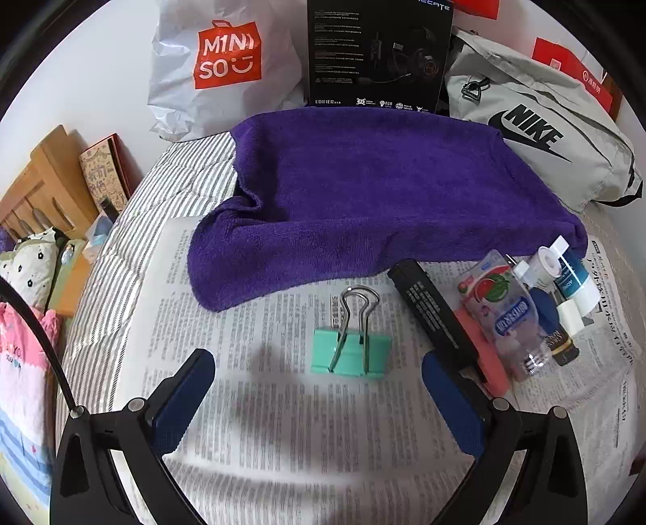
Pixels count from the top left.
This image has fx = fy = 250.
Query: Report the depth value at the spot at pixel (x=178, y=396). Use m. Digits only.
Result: 0.072
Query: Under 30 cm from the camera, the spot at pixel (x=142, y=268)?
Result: Yes.
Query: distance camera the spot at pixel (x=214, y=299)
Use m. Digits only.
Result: 0.148
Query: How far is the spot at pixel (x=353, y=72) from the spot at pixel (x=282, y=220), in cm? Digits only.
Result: 28.3
